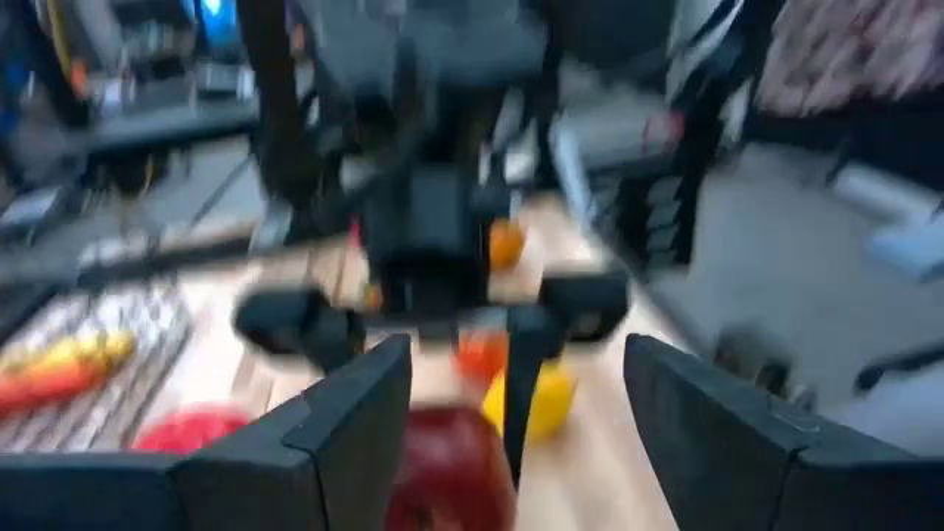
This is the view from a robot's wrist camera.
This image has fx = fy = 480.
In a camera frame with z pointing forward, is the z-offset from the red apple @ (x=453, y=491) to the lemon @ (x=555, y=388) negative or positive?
positive
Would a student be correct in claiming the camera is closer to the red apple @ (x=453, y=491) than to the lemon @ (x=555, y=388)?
yes
